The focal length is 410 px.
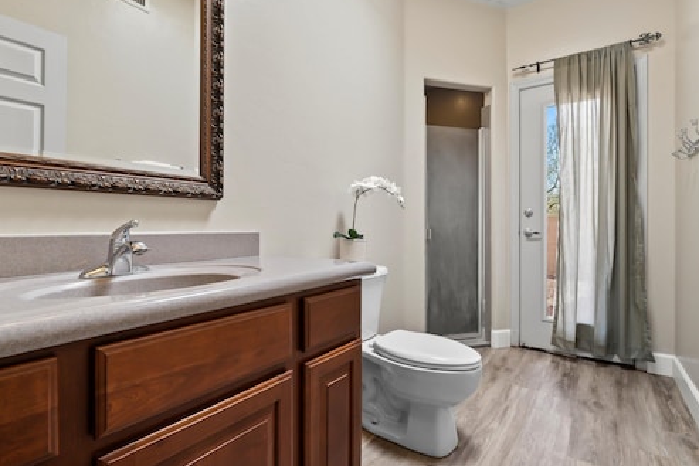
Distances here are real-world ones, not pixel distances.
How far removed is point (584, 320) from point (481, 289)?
73cm

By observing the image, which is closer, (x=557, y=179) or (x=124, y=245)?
(x=124, y=245)

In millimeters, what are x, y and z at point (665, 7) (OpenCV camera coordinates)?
(2024, -1444, 2576)

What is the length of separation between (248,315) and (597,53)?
9.88 ft

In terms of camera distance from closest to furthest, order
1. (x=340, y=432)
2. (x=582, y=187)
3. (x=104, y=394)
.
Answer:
1. (x=104, y=394)
2. (x=340, y=432)
3. (x=582, y=187)

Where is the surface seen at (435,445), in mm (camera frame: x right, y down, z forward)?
(362, 884, 1769)

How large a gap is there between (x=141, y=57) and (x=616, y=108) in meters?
2.80

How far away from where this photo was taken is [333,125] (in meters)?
2.08

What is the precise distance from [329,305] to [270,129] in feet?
2.72

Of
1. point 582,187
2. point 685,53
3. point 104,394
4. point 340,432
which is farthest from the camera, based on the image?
point 582,187

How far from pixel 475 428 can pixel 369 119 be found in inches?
67.7

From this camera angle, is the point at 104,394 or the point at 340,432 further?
the point at 340,432

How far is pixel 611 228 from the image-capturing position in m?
2.70

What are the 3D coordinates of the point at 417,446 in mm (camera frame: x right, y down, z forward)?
(292, 912, 1814)

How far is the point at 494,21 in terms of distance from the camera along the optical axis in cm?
315

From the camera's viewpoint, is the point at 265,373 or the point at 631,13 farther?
the point at 631,13

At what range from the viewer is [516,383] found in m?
2.54

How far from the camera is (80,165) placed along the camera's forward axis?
3.53 ft

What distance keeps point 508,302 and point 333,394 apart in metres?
2.40

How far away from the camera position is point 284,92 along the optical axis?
1728 mm

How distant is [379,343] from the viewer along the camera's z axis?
193 cm

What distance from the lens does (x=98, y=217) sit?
1131 mm

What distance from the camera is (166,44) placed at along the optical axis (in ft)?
4.22
